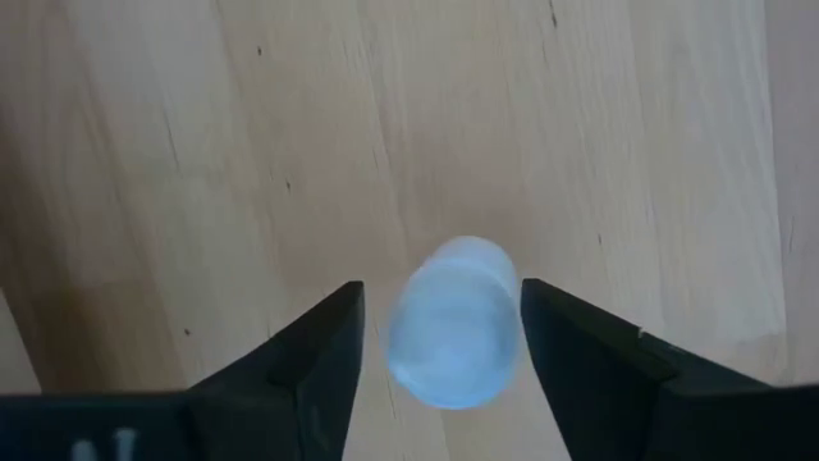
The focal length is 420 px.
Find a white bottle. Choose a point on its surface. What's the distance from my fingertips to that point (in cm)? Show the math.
Where the fingertips would meet: pixel (447, 300), depth ≈ 10.9 cm
White bottle: pixel (456, 318), depth ≈ 9.0 cm
Ahead = object depth − fingertip depth = 9.0 − 10.9 = -1.9 cm
Right of the fingertips ≈ 0.0 cm
Down from the fingertips ≈ 0.1 cm
Straight-line distance = √(ahead² + right² + down²) = √((-1.9)² + 0.0² + 0.1²) = 1.9 cm
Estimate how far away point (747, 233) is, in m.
0.15
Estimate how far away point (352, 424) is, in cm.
16.4
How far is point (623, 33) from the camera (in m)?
0.14
